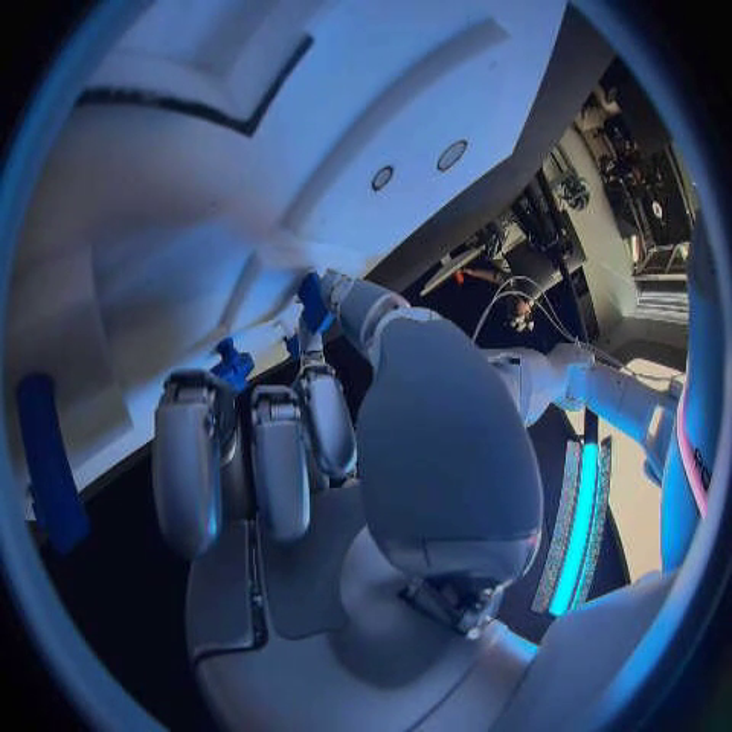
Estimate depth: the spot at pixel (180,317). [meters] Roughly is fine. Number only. 0.07
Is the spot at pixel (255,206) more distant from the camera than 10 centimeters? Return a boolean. false
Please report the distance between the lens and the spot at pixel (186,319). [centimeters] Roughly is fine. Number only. 8
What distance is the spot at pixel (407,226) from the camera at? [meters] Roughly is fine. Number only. 0.16
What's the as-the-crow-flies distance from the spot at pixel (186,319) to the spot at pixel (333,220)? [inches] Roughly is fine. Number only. 3
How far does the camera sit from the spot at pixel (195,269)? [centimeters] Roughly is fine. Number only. 6
